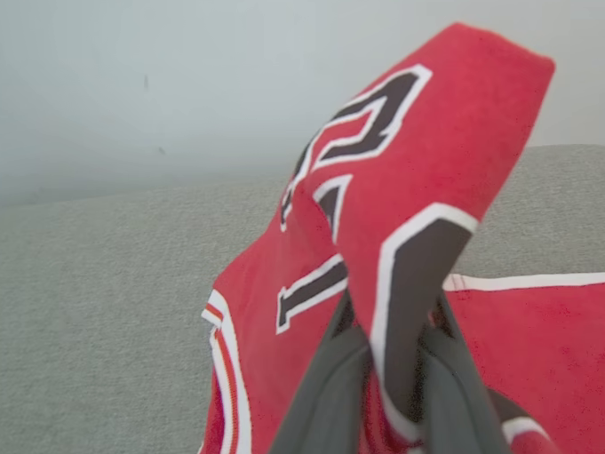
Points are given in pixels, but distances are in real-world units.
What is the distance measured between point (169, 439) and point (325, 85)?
0.34 m

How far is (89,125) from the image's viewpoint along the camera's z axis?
0.53 m

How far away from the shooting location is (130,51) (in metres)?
0.45

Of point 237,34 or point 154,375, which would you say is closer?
point 154,375

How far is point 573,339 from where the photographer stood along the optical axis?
205 millimetres

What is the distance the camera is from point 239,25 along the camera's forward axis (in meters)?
0.41

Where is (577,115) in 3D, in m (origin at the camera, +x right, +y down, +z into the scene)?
(0.313, -0.128, 0.443)

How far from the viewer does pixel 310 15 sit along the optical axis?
15.55 inches

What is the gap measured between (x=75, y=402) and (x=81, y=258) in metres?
0.12

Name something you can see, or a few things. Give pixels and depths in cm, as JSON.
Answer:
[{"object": "tabletop", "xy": [9, 314], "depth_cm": 34.2}]

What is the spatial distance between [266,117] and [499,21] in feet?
0.86

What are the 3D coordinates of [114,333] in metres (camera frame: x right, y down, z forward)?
(-0.115, 0.066, 0.304)

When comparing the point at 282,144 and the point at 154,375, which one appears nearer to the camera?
the point at 154,375

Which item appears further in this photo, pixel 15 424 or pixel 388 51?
pixel 388 51

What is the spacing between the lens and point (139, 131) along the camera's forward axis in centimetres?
53.0

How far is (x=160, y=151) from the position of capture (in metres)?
0.55

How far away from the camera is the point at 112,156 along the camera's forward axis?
567 mm

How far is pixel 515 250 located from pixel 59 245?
1.145 feet
